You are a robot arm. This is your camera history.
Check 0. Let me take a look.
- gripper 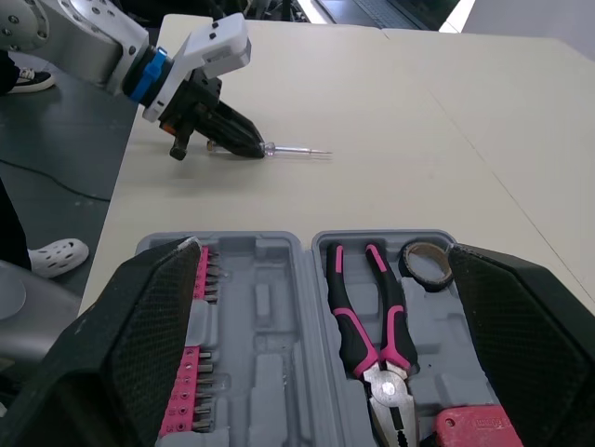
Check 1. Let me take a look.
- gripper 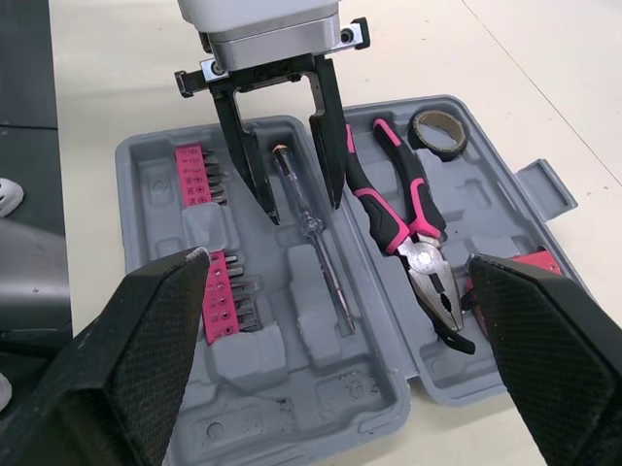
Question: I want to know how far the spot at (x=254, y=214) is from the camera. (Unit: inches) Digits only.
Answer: 8.8

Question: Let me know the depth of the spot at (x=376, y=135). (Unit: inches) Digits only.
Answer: 10.5

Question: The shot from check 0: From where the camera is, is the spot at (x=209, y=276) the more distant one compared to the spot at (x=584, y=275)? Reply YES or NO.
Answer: NO

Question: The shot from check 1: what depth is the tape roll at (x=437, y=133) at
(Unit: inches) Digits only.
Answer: 10.9

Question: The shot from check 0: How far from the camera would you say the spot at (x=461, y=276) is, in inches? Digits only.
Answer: 3.7

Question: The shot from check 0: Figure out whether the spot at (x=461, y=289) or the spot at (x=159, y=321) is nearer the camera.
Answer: spot at (x=159, y=321)

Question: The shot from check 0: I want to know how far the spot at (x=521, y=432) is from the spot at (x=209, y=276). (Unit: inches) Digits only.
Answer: 8.3

